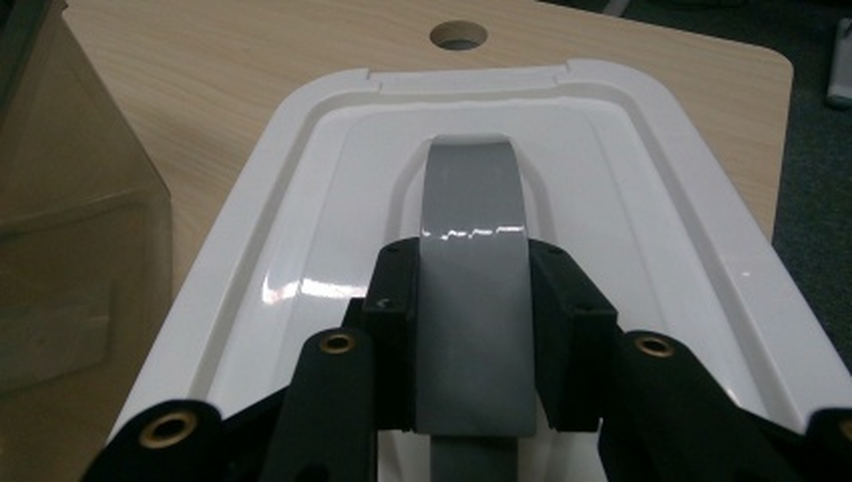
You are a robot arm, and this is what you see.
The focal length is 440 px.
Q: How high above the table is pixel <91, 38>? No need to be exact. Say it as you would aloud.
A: zero centimetres
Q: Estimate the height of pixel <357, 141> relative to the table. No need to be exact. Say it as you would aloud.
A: eight centimetres
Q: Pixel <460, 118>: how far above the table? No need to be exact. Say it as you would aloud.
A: eight centimetres
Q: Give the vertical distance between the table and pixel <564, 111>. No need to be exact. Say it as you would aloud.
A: nine centimetres
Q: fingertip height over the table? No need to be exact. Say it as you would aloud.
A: eleven centimetres
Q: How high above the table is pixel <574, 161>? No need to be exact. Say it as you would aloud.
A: nine centimetres
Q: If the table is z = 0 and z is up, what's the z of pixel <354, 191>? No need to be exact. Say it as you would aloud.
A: eight centimetres
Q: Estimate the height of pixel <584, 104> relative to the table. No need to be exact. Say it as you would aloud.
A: nine centimetres
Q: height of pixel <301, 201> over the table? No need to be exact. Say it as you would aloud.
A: eight centimetres
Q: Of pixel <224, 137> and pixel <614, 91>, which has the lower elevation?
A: pixel <224, 137>
